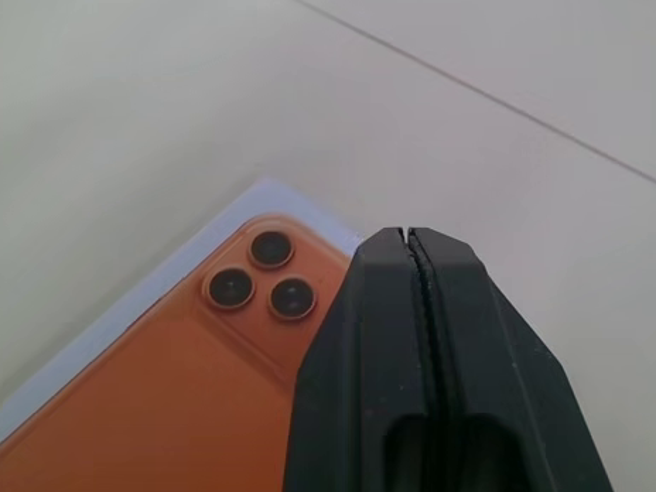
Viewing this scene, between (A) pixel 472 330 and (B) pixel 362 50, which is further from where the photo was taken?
(B) pixel 362 50

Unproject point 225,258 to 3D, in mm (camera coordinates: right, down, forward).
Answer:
(-36, 4, 201)

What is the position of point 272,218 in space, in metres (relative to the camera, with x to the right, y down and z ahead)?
(-0.021, -0.011, 0.213)

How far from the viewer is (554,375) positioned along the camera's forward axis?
6.4 cm

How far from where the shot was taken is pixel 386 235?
3.55 inches

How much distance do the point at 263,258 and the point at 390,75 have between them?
12.5cm

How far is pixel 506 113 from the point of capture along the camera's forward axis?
25.7 centimetres

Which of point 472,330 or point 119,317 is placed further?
point 119,317

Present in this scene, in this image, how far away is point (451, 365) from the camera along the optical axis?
6.4 cm

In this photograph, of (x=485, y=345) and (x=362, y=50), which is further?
(x=362, y=50)

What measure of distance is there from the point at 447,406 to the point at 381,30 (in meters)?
0.260

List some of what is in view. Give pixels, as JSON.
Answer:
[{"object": "lid", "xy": [126, 434]}]

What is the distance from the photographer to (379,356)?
6.4 centimetres

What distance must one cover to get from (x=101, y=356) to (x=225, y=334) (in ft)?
0.128

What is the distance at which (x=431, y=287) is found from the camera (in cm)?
7.3

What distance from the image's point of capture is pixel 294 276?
195mm

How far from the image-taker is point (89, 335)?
7.31 inches

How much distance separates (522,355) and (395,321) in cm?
1.5
